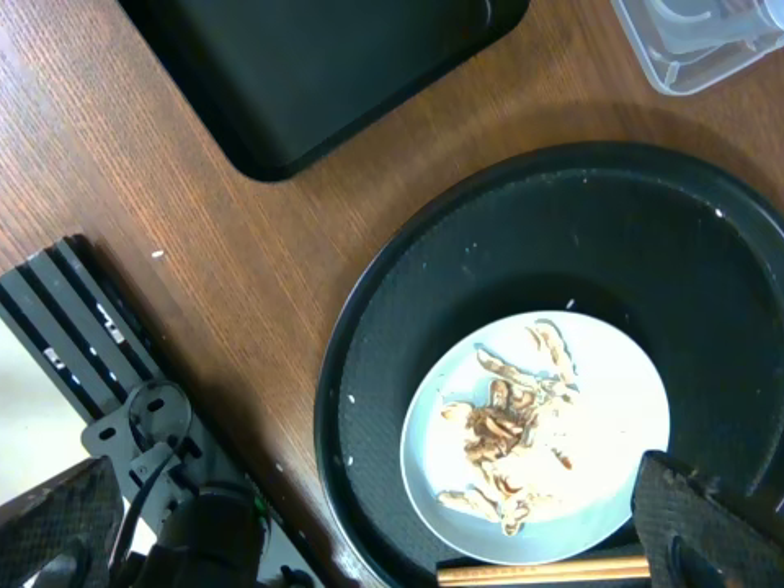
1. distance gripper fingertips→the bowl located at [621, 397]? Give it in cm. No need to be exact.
33 cm
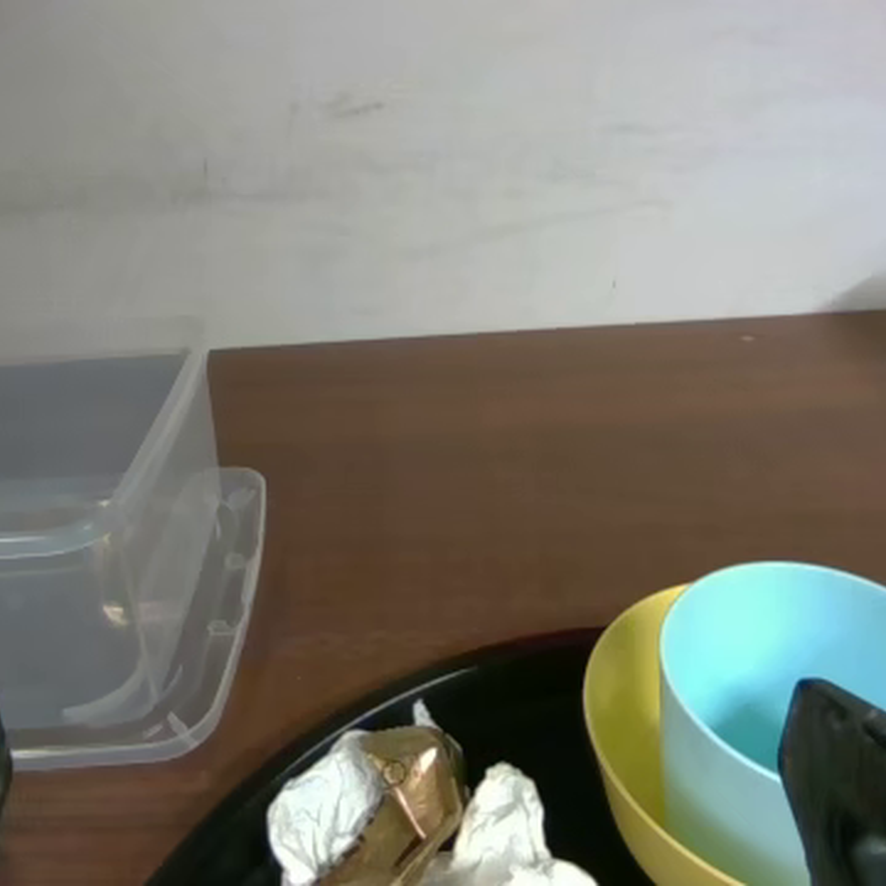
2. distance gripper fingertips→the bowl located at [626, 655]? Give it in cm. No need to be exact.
19 cm
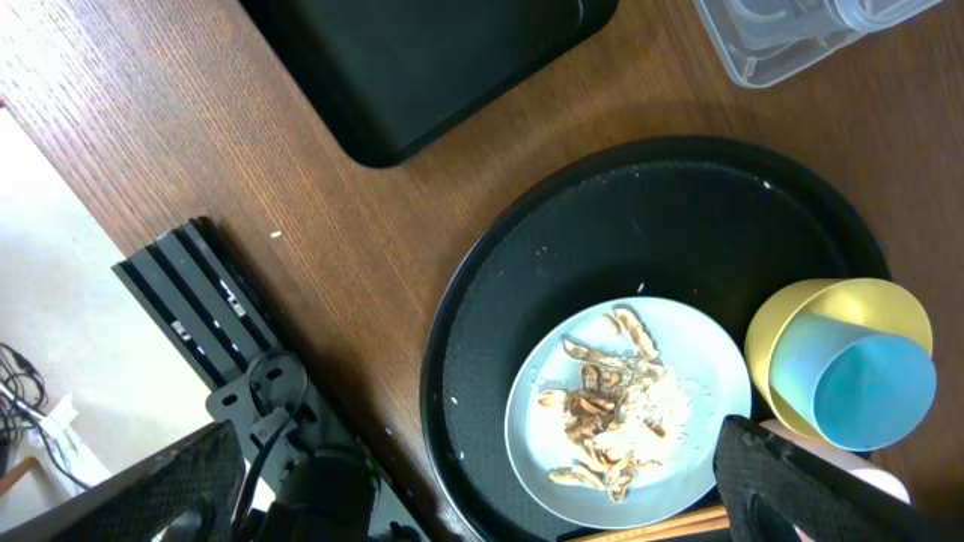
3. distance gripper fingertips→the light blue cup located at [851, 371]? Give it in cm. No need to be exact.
34 cm
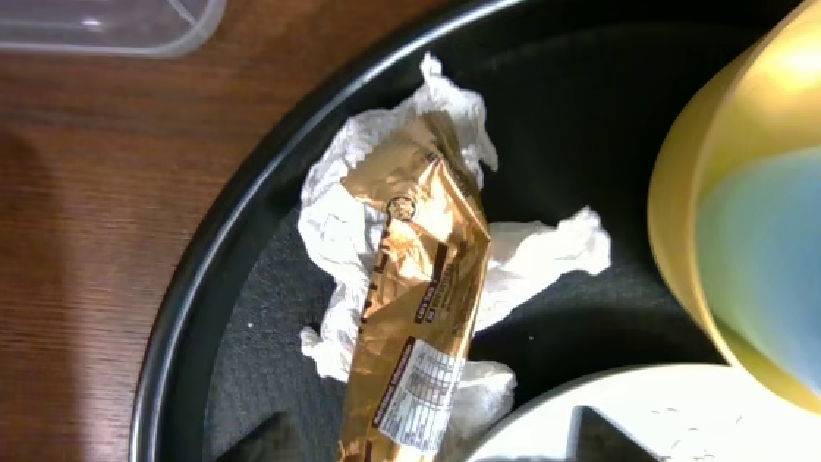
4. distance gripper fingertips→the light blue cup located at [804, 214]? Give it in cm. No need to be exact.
9 cm
